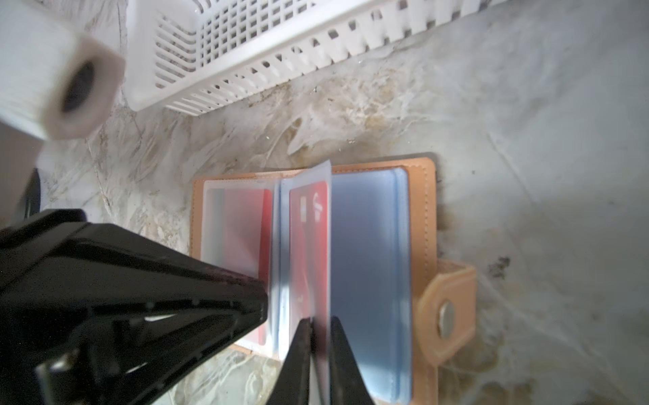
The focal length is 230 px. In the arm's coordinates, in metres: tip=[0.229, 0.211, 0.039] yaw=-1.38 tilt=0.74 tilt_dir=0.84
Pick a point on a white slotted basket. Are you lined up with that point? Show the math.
White slotted basket: pixel (206, 34)
Where the gripper would land if lowered vertically: (321, 331)
Offset right in the picture ~ -0.114 m
Offset up in the picture ~ 0.182 m
Picture right, in the arm's axes = (cos(yaw), sin(yaw)) = (cos(-1.38), sin(-1.38)) = (0.190, -0.982)
Picture up, in the arm's axes = (-sin(yaw), cos(yaw)) = (0.982, 0.190)
Move = offset right * picture right + offset up * picture up = -0.114 * (0.190, -0.982) + 0.182 * (0.982, 0.190) = (0.157, 0.147) m
Goal = tip + move = (0.229, 0.211) + (0.157, 0.147) = (0.386, 0.358) m
Distance to move = sqrt(0.157**2 + 0.147**2) = 0.215 m
Lined up (within 0.02 m)? 0.215 >= 0.02, so no
